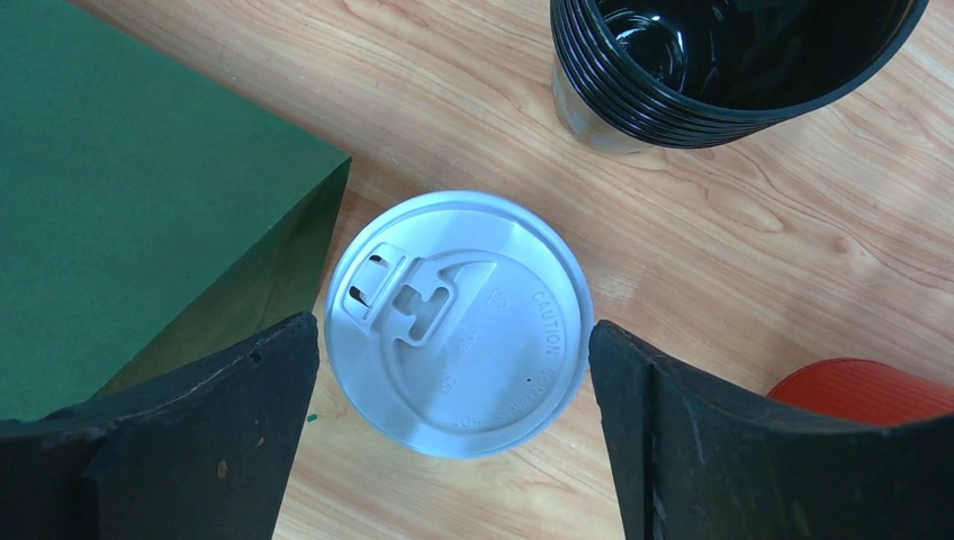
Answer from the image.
Depth reading at the red cup at (853, 388)?
=> 22.0 cm.
What's the along-axis gap between the gripper tips and the green paper bag at (170, 191)?
=> 2.8 cm.
Do you need to move left to be aligned with the red cup at (853, 388)? Answer yes or no.
=> No.
